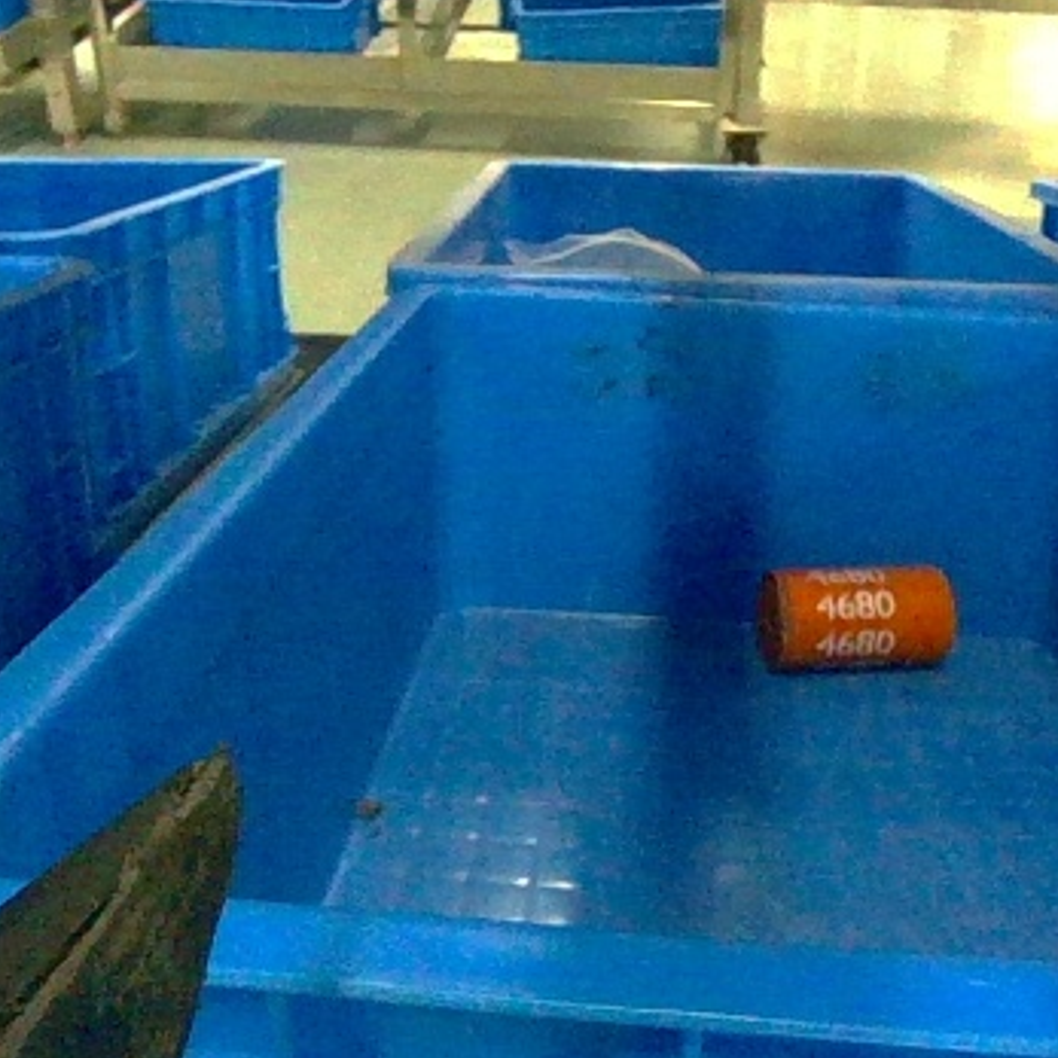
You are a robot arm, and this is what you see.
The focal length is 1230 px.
Is the orange cap small enough across to fit a 0.053 m opening?
(A) Yes
(B) No
(A)
Next: overall length of the orange cap.
(A) 0.055 m
(B) 0.086 m
(B)
